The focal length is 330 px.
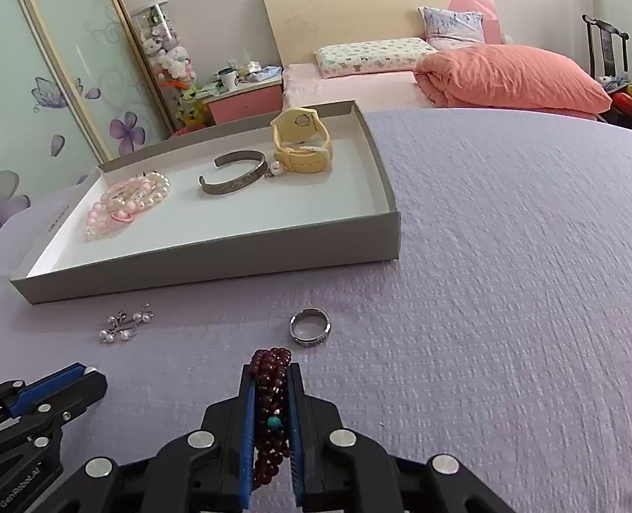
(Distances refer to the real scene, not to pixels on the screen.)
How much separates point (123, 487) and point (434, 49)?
2000 millimetres

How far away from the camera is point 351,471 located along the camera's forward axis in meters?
0.063

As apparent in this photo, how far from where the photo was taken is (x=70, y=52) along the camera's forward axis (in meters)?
1.076

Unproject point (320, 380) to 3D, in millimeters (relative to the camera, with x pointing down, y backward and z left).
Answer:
(58, -150, -3)

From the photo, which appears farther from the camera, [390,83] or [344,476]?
[390,83]

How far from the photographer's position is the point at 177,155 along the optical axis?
1.155 ft

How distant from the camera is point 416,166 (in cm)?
27.1

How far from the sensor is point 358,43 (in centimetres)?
167.6

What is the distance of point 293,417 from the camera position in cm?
8.4

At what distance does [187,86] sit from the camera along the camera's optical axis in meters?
1.807

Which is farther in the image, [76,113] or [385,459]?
[76,113]

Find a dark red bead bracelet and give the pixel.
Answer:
(271, 416)

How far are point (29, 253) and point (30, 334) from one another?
0.283 feet

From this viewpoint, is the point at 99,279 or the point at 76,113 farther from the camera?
the point at 76,113

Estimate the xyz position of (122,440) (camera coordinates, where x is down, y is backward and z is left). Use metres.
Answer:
(0.096, -0.134, 0.100)

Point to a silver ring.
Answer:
(310,327)

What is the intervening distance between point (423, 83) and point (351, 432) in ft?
4.857

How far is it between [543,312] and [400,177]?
155 mm

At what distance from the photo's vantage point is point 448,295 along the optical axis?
173 millimetres
